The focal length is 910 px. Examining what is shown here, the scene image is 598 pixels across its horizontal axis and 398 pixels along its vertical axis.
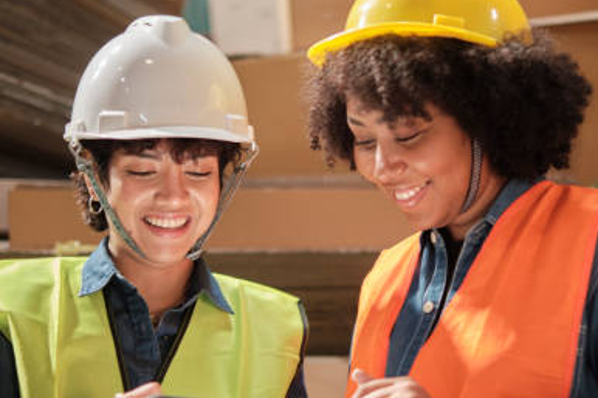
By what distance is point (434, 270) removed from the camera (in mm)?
1863

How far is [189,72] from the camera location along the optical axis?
200 centimetres

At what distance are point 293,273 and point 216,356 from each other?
977 mm

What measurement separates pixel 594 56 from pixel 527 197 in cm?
157

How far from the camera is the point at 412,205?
5.84 feet

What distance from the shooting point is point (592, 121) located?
10.2 ft

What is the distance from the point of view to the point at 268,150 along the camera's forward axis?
11.4 feet

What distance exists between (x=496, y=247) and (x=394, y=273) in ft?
1.06

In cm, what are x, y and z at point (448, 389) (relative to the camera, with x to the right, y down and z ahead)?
(27, 34, 161)

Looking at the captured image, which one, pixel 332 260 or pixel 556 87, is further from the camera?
pixel 332 260

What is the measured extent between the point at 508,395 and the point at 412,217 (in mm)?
428

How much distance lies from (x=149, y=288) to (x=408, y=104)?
72 centimetres

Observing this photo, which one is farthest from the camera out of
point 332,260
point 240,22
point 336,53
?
point 240,22

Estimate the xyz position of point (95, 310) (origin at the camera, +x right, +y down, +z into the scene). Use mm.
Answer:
(-426, 234, 1931)

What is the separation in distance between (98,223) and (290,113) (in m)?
1.43

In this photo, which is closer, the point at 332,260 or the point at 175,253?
the point at 175,253

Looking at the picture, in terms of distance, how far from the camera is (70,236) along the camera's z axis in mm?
3169

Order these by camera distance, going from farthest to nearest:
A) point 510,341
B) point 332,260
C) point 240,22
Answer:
point 240,22 > point 332,260 > point 510,341

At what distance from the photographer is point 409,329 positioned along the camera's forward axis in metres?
1.81

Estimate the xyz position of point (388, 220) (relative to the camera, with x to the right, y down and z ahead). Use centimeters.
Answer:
(30, 7, 309)

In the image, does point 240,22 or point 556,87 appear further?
point 240,22

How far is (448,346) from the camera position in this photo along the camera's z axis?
5.39 ft

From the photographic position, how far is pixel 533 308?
5.16ft
